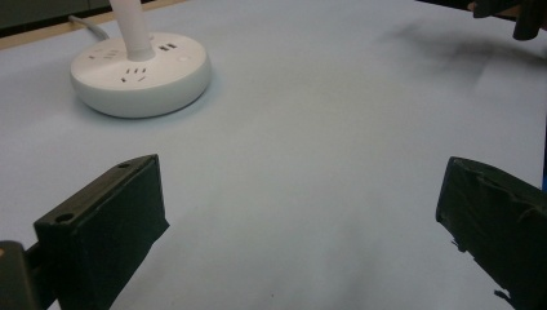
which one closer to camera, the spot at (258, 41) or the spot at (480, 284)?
The spot at (480, 284), I think.
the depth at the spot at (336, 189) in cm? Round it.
The spot at (336, 189) sits about 19 centimetres away.
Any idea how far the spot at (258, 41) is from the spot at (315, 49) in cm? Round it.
Just about 7 centimetres.
